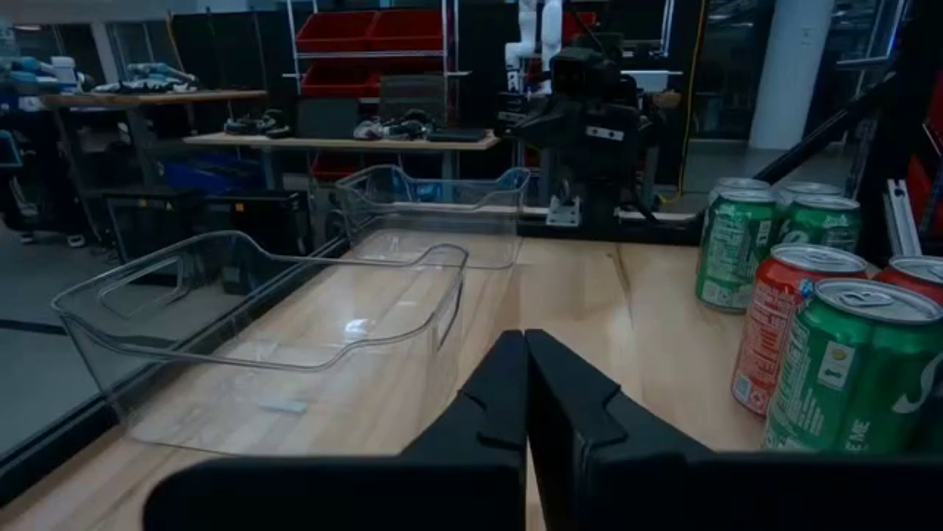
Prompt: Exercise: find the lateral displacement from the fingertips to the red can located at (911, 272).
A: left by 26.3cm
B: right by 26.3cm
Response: B: right by 26.3cm

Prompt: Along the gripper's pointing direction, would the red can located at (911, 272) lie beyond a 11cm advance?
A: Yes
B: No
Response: A: Yes

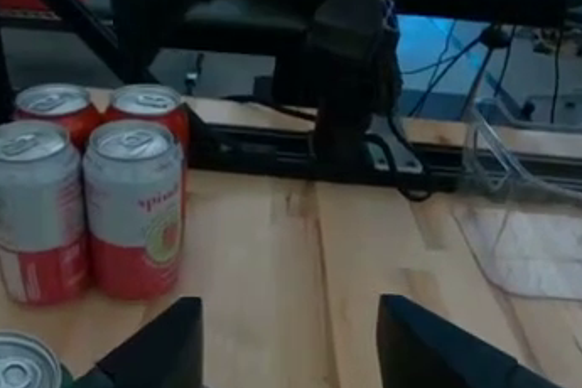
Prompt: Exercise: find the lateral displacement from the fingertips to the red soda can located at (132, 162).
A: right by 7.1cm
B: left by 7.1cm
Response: B: left by 7.1cm

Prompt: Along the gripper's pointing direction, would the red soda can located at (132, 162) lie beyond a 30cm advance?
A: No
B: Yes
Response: A: No

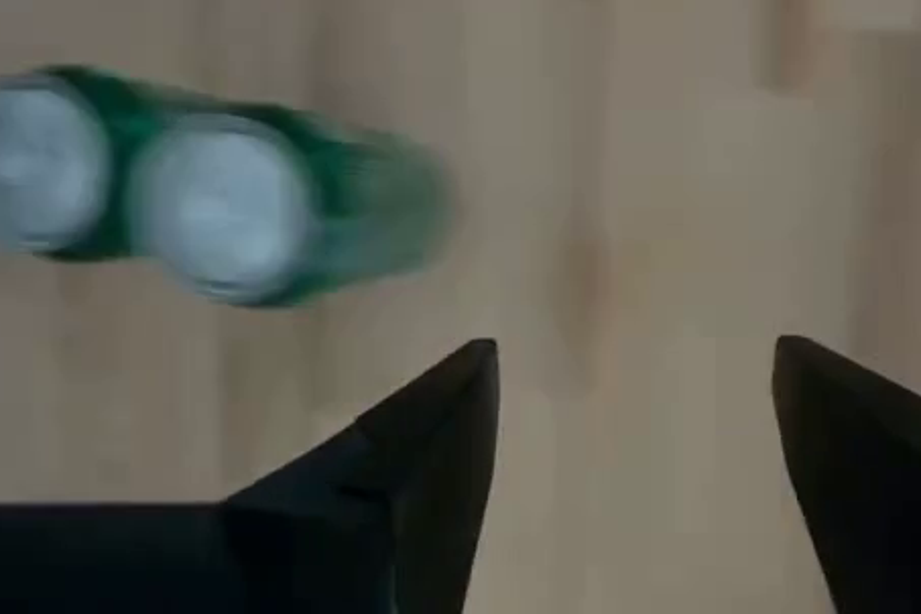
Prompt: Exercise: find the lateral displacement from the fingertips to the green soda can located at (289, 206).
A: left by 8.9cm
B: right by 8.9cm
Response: A: left by 8.9cm

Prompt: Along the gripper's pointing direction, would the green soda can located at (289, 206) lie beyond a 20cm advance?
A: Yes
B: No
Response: B: No

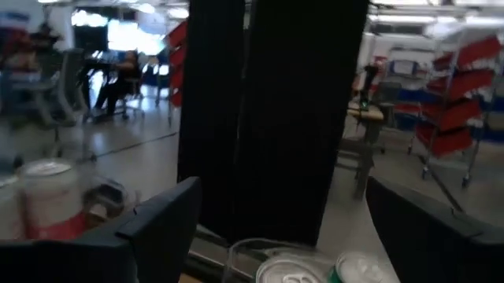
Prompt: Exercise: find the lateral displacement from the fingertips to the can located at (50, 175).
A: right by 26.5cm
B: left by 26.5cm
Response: B: left by 26.5cm

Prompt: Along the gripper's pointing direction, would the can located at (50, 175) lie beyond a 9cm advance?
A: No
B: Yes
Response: B: Yes

